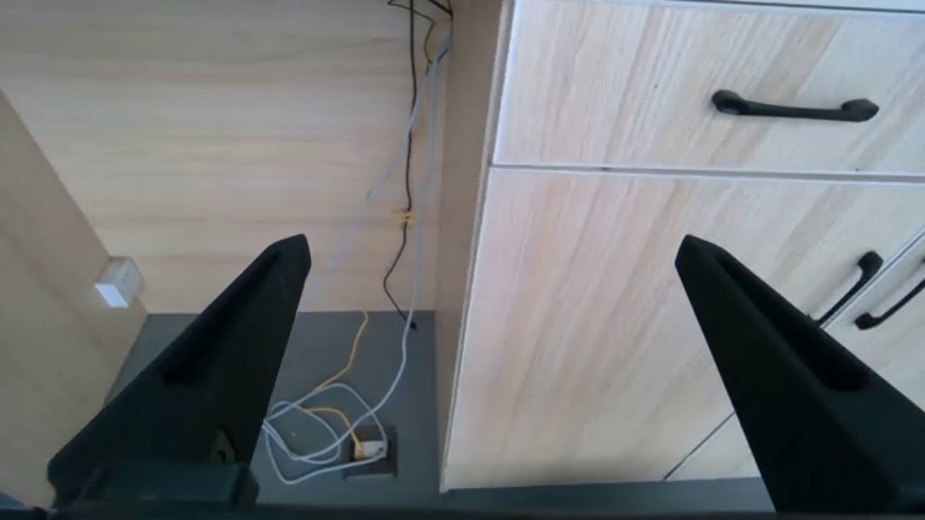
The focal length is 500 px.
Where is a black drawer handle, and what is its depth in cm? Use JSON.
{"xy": [795, 107], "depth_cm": 34.5}
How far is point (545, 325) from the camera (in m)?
0.529
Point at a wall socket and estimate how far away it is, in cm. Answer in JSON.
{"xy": [116, 282], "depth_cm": 107.1}
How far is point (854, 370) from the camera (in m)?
0.087
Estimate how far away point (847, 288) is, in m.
0.492
